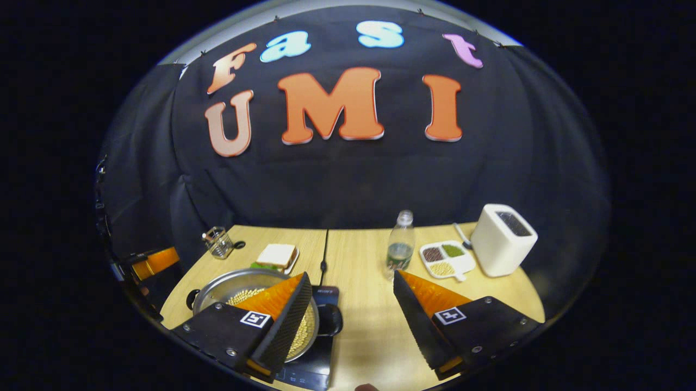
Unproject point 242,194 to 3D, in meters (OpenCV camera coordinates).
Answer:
(-0.479, -0.029, 0.681)

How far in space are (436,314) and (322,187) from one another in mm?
609

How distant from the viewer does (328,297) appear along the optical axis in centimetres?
32.6

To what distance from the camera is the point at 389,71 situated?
0.437m

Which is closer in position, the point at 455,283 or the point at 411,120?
the point at 455,283

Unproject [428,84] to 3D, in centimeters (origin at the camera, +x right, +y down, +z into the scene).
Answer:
(29.3, -47.6, 45.1)

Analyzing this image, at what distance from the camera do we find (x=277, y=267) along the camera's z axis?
41.7 centimetres

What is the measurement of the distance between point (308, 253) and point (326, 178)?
30.7 centimetres

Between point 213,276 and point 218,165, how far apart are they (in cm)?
54.8

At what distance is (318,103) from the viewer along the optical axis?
0.499 meters

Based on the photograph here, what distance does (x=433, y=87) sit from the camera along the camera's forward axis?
45.5 centimetres

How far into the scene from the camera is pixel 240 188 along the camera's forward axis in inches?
26.36

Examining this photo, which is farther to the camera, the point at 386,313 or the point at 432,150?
the point at 432,150

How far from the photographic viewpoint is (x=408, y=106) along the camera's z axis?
1.638ft

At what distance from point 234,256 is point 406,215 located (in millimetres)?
562

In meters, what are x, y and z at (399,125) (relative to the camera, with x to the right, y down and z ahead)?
(0.178, -0.293, 0.533)

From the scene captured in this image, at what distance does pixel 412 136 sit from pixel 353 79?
12.21 inches

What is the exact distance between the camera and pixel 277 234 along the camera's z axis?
615 millimetres

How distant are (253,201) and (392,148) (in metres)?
0.627

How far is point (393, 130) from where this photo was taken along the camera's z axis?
542 mm

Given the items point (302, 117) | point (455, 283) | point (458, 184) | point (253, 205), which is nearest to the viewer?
point (455, 283)

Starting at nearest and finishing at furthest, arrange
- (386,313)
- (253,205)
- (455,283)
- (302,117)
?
(386,313) < (455,283) < (302,117) < (253,205)

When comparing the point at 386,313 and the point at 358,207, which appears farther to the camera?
the point at 358,207
